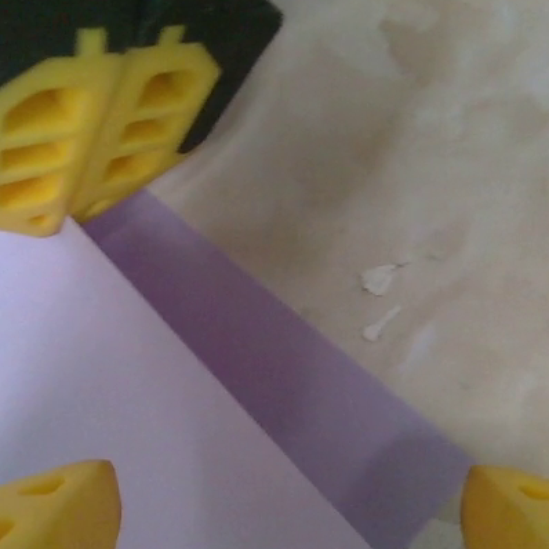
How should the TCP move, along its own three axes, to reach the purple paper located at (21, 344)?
5.7 centimetres to the left / 1.2 centimetres up / 2.9 centimetres forward

